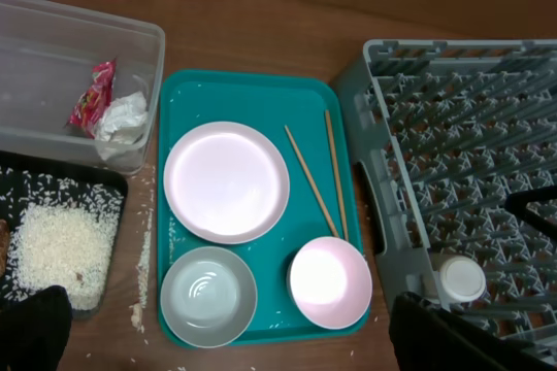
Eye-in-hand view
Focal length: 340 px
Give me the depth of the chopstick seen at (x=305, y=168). Looks like 53.8 cm.
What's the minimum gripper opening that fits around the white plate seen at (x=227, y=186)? Probably around 18.6 cm.
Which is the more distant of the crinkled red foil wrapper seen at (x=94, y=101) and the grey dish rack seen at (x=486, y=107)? I'd go with the grey dish rack.
